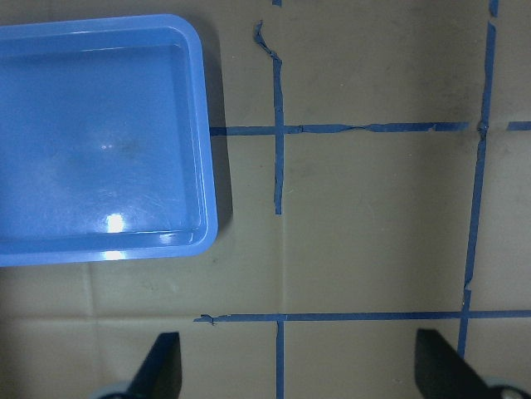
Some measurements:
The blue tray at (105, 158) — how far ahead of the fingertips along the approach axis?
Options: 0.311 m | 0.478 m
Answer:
0.311 m
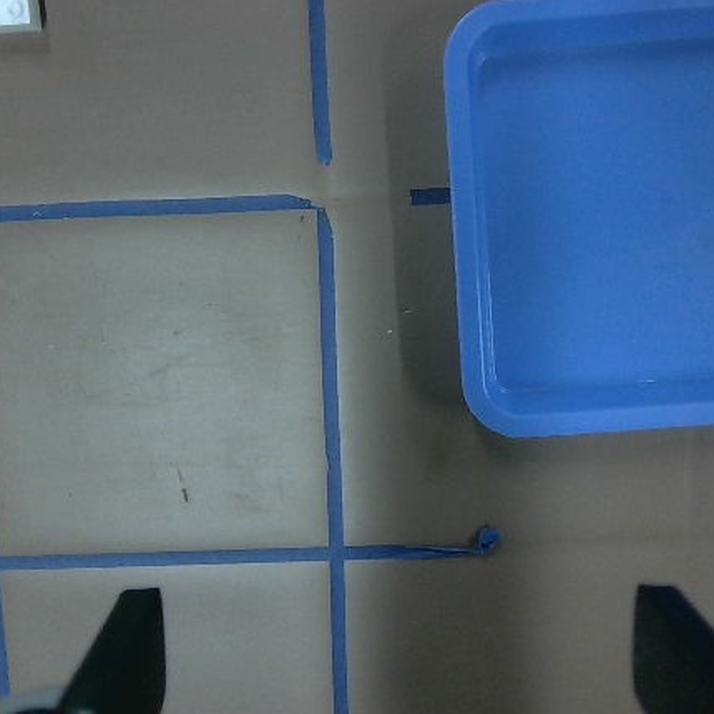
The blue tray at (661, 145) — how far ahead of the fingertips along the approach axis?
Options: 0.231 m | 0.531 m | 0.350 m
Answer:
0.350 m
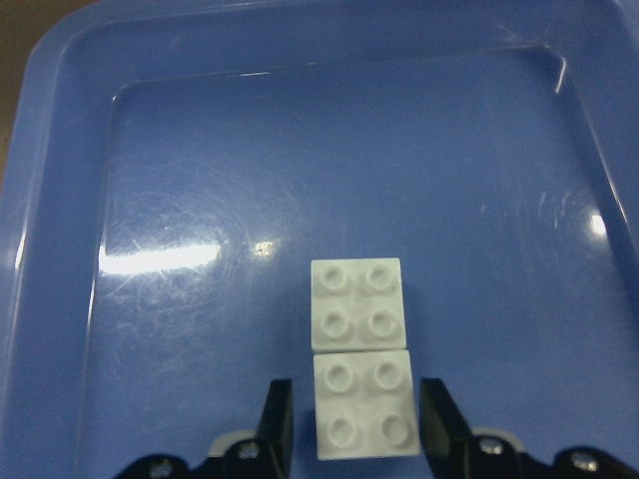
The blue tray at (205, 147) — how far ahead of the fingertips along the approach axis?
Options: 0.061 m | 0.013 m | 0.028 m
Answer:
0.061 m
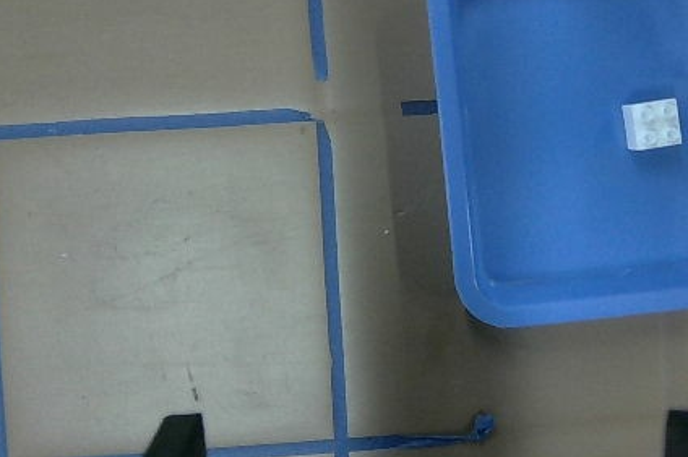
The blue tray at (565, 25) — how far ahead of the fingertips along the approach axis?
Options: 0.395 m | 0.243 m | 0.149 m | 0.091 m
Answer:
0.395 m
